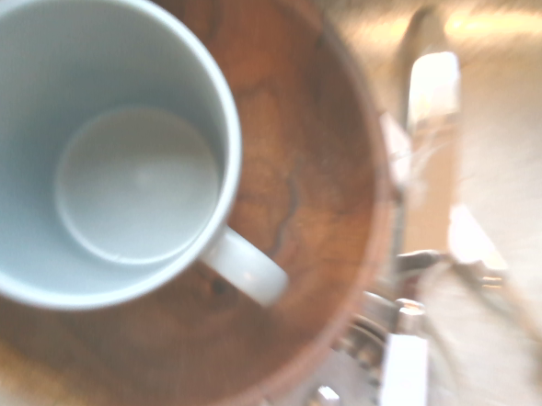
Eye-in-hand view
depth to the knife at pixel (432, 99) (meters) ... 0.254
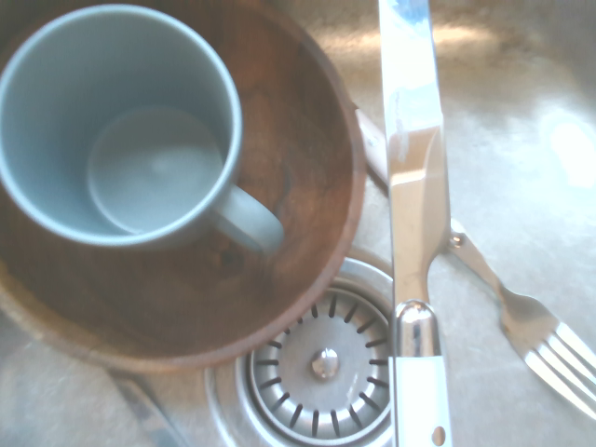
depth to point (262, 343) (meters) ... 0.229
